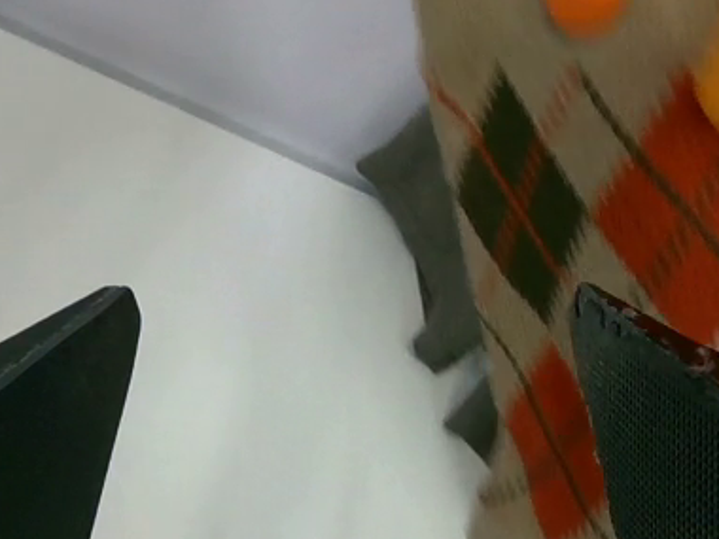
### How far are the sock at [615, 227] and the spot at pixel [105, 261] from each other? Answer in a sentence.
The segment joining the sock at [615, 227] and the spot at pixel [105, 261] has a length of 45.6 cm.

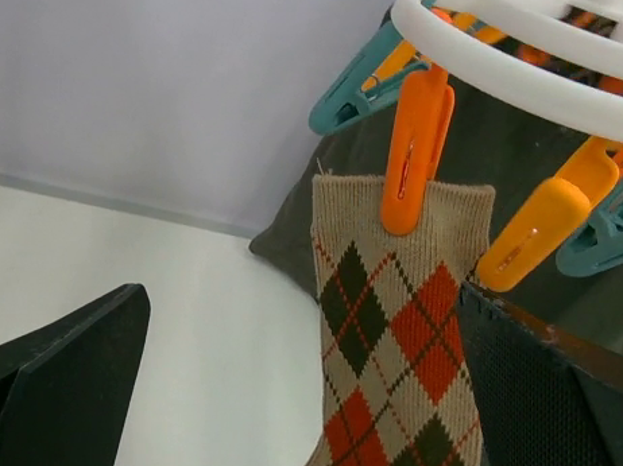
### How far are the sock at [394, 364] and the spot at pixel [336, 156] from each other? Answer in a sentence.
The segment joining the sock at [394, 364] and the spot at pixel [336, 156] has a length of 45.8 cm.

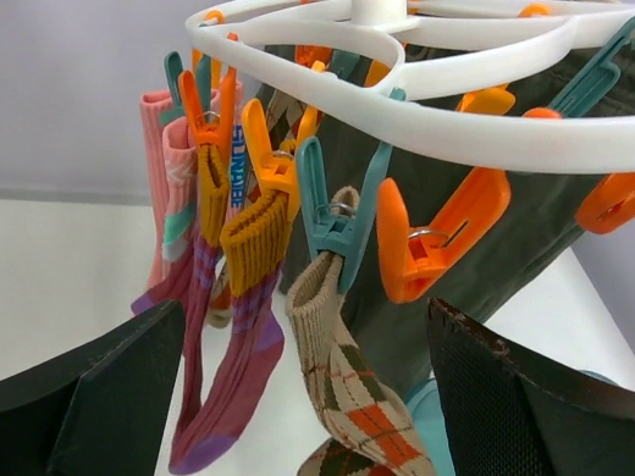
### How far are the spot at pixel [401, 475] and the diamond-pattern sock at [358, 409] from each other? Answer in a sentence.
The segment joining the spot at pixel [401, 475] and the diamond-pattern sock at [358, 409] has a length of 4.6 cm.

